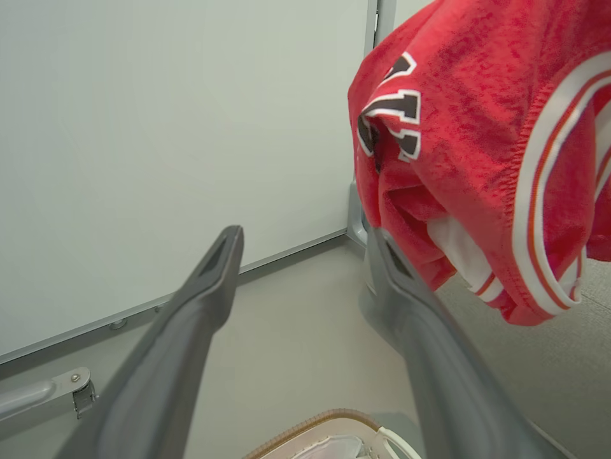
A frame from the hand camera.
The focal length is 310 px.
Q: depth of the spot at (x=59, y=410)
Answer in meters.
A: 0.558 meters.
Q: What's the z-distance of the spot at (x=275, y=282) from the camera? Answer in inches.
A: 34.3 inches.
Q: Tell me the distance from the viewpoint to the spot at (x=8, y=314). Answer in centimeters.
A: 53.5 centimeters.
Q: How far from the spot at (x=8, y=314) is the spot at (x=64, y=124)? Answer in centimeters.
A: 37.1 centimeters.
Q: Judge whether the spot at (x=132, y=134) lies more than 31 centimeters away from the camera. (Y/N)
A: Y.
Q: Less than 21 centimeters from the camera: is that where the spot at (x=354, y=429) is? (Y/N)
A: N.
